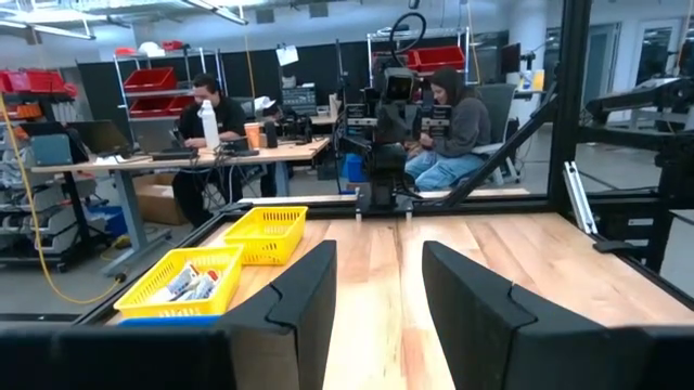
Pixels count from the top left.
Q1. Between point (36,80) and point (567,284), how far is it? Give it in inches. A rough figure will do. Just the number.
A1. 127

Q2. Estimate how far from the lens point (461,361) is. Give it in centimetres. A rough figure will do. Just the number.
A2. 8

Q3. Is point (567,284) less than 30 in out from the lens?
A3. Yes

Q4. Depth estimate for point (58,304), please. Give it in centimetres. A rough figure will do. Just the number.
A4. 215

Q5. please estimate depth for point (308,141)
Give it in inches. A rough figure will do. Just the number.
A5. 97

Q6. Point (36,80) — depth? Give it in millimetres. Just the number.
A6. 2378

